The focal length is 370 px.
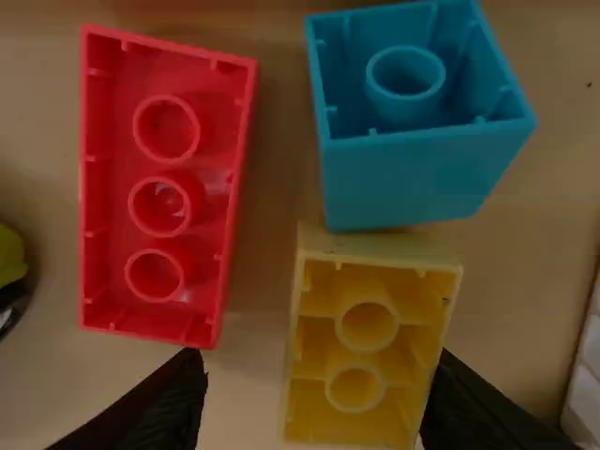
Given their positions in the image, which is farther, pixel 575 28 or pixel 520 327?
pixel 520 327

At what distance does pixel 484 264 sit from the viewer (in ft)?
0.322

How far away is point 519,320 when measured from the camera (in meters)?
0.104

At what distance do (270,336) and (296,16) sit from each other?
0.265ft

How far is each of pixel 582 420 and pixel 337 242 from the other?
0.290 feet

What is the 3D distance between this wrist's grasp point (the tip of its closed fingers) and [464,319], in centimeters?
4.6

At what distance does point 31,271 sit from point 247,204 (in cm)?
6.2

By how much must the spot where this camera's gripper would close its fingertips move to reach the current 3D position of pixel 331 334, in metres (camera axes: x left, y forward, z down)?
(-0.004, -0.018, -0.012)

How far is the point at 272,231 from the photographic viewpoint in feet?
0.308

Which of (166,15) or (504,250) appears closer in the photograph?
(166,15)

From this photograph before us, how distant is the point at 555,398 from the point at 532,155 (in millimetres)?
78

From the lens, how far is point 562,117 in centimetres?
8.6

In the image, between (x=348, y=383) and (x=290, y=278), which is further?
(x=290, y=278)

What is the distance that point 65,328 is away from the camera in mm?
102

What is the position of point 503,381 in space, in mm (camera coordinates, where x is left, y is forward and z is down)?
(-60, 110, 46)

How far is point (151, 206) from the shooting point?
81 millimetres

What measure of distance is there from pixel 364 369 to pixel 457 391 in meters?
0.019

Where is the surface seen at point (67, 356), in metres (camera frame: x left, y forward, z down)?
(0.070, 0.105, 0.037)

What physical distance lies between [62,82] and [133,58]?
22 millimetres

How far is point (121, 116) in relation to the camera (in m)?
0.077

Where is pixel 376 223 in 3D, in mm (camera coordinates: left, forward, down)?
(-14, 77, -1)

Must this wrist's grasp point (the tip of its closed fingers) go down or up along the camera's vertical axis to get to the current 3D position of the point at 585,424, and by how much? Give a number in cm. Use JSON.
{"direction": "down", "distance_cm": 1.8}

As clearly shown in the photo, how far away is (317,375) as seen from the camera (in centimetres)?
7.4

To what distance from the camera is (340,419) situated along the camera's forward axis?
0.079 meters

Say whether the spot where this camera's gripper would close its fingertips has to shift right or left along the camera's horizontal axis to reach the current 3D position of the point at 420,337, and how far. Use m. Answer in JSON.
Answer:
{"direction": "right", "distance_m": 0.023}
